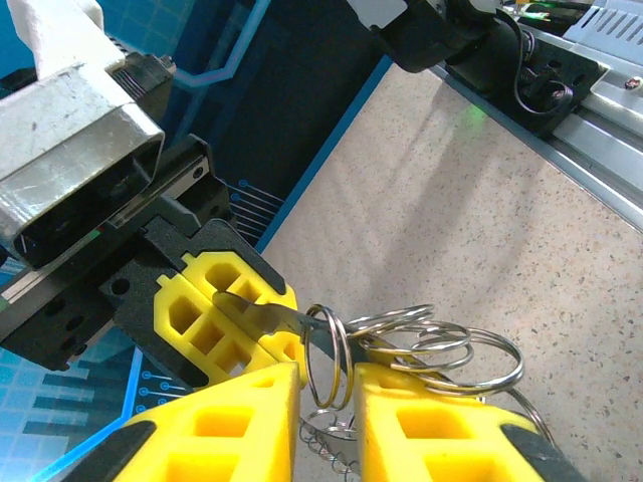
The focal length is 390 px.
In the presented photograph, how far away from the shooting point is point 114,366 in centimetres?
76.4

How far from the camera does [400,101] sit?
0.56m

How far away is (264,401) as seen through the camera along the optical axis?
0.235ft

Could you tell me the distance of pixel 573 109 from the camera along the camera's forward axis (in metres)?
0.33

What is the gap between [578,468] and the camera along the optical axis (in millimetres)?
244

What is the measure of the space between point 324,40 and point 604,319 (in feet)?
1.89

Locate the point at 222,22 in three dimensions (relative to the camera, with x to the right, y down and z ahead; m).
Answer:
(-0.153, -0.338, 0.602)

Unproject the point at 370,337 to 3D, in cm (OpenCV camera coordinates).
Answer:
(1.1, 2.1, 8.5)

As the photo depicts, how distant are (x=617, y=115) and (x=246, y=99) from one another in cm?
54.9

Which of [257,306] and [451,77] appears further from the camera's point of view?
[451,77]

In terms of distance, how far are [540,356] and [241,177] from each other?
24.53 inches

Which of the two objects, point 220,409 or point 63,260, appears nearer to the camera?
point 220,409

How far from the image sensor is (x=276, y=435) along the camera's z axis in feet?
0.20

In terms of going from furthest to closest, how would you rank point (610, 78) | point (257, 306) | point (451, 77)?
point (451, 77)
point (610, 78)
point (257, 306)

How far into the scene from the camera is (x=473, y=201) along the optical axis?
388mm

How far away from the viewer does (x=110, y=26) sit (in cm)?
52.7

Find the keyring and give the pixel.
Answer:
(432, 346)

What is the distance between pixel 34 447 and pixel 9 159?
736 mm
